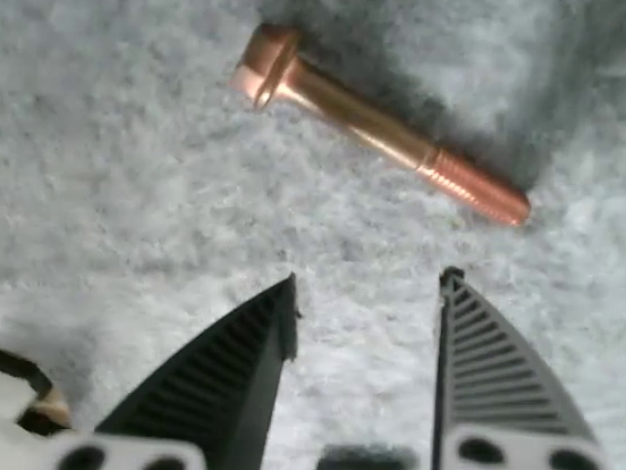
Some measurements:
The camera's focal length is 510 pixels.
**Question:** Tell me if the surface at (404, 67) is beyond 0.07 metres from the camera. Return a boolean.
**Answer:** True

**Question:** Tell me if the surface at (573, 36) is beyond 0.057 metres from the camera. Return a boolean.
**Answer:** True

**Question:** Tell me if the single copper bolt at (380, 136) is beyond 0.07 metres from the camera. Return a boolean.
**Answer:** True

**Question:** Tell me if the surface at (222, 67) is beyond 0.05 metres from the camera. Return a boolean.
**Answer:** True

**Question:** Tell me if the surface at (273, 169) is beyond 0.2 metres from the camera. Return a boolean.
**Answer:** False

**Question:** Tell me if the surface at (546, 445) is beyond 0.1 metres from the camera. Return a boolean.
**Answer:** False

